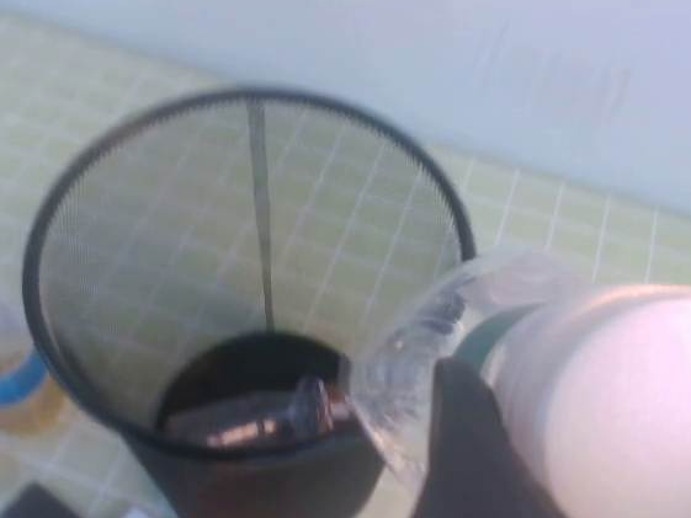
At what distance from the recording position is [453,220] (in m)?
0.44

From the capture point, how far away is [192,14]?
78.1 cm

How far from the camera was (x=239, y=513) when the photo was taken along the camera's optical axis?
1.477 feet

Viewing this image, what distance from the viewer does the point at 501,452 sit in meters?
0.09

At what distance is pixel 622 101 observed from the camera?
2.301 ft

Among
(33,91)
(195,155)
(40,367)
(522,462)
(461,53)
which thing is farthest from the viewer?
(33,91)

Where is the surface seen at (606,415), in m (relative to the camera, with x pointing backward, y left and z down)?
(-0.090, -0.031, 0.019)

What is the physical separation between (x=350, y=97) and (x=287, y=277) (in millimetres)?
274

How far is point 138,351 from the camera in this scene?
2.021 ft

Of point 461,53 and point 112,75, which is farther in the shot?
point 112,75

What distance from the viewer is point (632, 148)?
0.74 meters

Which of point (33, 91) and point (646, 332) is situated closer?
point (646, 332)

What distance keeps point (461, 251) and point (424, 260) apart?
0.233 feet

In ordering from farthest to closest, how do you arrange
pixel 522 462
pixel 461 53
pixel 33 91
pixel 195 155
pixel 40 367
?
pixel 33 91, pixel 461 53, pixel 40 367, pixel 195 155, pixel 522 462

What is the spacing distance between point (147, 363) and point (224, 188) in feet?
0.63

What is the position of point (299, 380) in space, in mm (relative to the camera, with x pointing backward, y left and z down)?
(-632, 39, 104)

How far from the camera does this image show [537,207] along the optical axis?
779mm

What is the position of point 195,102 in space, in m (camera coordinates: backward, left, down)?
(-0.440, 0.088, -0.092)

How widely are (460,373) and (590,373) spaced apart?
0.073 feet

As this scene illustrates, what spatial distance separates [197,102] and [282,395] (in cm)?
27.4

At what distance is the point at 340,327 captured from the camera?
64.9 centimetres

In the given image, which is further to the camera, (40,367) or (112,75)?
(112,75)

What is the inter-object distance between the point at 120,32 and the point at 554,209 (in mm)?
511
